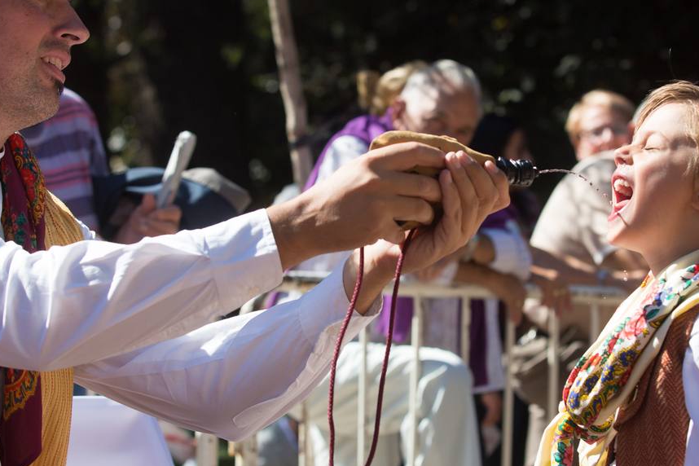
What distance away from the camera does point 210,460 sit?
13.4 ft

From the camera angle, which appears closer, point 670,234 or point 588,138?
point 670,234

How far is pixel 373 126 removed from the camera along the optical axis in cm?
499

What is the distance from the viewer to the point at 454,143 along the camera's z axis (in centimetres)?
230

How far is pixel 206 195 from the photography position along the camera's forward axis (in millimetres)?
4735

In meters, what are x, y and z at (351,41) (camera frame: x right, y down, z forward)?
(0.02, -1.60, 10.74)

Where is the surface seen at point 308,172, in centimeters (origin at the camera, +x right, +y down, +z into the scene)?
(-18, -27, 574)

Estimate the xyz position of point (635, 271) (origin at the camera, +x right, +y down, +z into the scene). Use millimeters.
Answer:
(1175, 159, 5244)

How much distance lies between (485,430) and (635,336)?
8.90 feet

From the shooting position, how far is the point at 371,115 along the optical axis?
17.6 feet

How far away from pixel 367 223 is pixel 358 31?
872 centimetres

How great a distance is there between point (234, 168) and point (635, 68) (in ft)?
10.4

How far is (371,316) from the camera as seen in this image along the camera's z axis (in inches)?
102

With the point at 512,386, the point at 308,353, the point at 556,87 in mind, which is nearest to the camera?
the point at 308,353

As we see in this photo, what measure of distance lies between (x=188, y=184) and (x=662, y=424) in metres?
2.60

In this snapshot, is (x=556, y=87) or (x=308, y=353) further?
(x=556, y=87)

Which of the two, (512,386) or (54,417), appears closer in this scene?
(54,417)

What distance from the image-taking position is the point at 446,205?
88.2 inches

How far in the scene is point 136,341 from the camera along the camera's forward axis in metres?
2.16

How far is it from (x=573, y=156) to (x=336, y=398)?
18.0ft

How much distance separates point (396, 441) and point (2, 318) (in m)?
2.85

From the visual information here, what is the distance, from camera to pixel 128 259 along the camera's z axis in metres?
2.11

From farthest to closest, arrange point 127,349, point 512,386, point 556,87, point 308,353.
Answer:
point 556,87 → point 512,386 → point 308,353 → point 127,349
